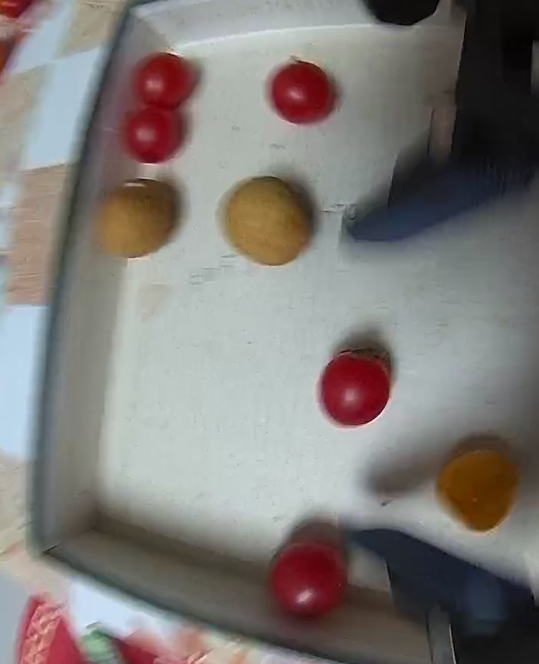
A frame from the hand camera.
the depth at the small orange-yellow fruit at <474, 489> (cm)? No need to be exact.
Around 11 cm
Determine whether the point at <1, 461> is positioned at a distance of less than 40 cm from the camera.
Yes
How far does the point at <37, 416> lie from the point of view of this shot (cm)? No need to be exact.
Around 14 cm
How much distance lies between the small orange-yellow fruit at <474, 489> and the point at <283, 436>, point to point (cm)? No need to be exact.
Around 6 cm
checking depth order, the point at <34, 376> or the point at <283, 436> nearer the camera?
The point at <283, 436>
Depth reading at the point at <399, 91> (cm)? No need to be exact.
Around 14 cm
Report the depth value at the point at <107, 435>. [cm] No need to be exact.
Around 16 cm
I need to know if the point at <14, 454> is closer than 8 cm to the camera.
No
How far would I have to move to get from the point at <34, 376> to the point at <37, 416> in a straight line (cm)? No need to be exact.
Around 5 cm
